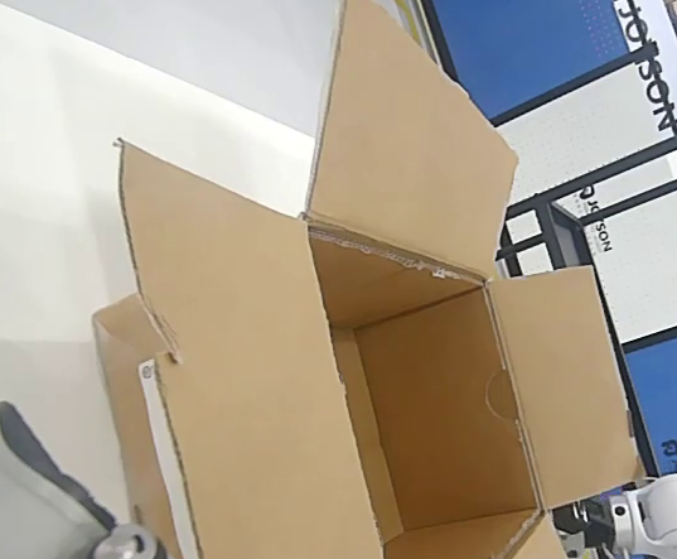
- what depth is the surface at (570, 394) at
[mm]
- The surface at (570, 394) sits about 547 mm away.
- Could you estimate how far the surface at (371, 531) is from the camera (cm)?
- Approximately 27.2 cm.
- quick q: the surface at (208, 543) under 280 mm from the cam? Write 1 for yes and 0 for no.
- 1
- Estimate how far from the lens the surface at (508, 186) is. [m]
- Around 0.558 m.
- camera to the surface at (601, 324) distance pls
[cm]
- It's about 57.7 cm away.
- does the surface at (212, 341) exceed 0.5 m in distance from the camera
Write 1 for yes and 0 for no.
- 0
